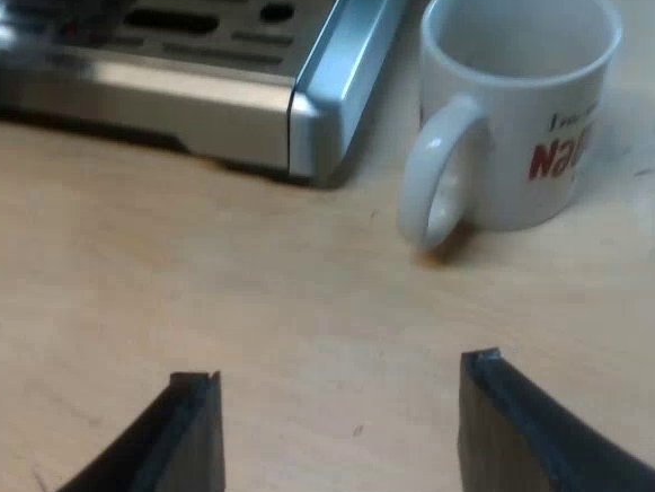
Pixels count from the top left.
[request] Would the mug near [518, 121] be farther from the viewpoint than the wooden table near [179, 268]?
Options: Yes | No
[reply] No
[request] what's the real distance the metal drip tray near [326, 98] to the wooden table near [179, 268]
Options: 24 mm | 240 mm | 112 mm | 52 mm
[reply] 112 mm
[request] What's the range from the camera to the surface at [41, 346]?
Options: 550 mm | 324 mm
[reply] 324 mm
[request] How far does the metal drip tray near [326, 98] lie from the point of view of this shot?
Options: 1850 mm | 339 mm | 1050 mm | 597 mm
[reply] 339 mm
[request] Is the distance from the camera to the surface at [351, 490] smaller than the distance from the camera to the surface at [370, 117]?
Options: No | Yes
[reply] Yes
